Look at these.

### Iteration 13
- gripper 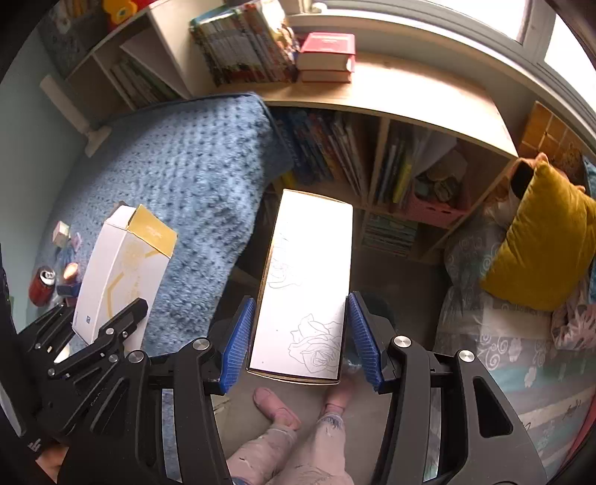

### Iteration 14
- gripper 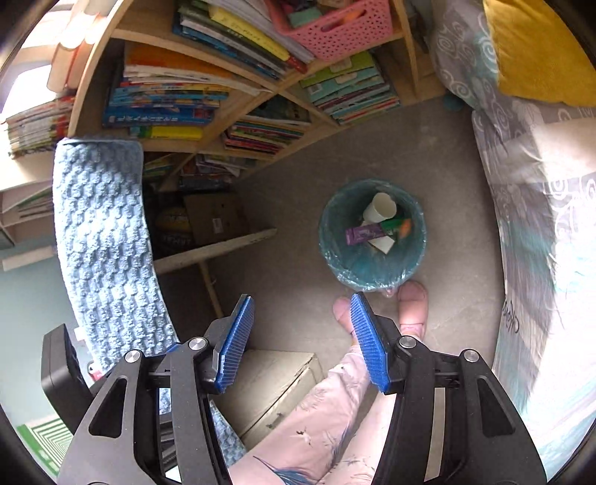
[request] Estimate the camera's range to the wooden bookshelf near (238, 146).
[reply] ~669 millimeters
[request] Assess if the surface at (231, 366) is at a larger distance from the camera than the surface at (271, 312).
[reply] no
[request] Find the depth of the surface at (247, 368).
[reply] ~961 millimeters
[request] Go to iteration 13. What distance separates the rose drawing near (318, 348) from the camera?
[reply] ~106 millimeters
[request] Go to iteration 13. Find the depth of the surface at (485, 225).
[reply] ~545 millimeters
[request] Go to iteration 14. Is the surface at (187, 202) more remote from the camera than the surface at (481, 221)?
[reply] yes
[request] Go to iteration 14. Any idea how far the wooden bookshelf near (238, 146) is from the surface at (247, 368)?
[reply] ~959 millimeters
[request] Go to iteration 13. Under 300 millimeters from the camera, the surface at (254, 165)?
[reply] no
